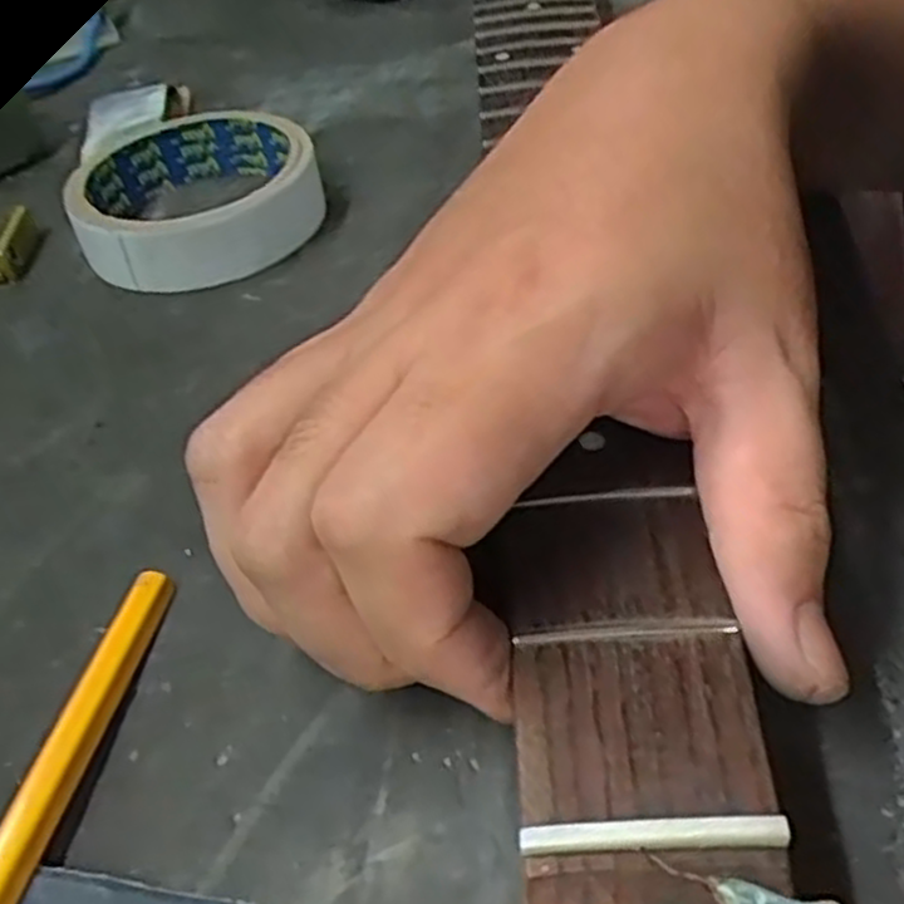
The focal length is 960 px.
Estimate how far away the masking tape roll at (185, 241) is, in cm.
35.3
